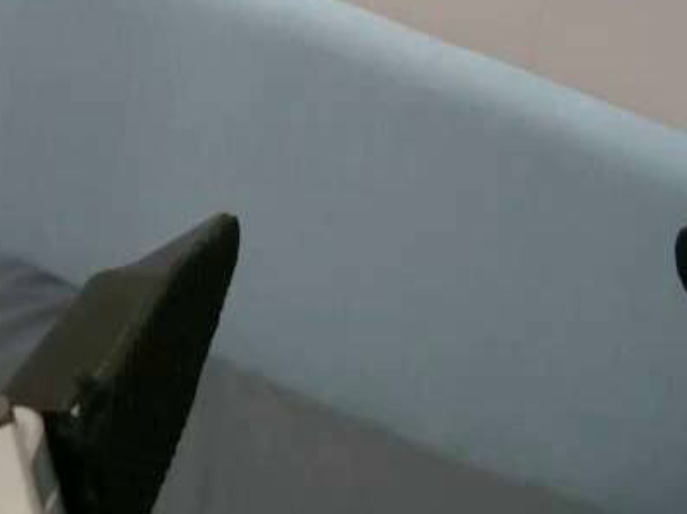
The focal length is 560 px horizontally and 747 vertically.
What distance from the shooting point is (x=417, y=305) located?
0.740m

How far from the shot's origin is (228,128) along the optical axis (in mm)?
729

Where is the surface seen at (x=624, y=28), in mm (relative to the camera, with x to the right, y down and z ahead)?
(358, -219, 669)

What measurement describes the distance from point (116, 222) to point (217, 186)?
0.500 feet

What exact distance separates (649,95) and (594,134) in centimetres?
11.9

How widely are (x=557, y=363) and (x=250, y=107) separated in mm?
467

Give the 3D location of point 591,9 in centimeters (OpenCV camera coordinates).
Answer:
(31.5, -23.6, 67.0)

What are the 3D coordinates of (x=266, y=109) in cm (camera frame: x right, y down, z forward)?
(-9.4, -14.0, 71.6)

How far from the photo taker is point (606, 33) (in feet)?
2.215

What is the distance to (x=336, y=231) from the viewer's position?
29.13 inches

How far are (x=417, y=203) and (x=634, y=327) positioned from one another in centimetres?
30.2

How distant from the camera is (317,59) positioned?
0.690 metres

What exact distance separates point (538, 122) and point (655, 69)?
0.181m

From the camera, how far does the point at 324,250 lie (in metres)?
0.748

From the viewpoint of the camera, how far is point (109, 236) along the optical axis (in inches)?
31.52

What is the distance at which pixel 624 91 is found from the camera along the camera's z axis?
69.9 centimetres

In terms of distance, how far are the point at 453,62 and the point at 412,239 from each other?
0.175 meters

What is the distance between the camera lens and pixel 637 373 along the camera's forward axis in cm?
68.6
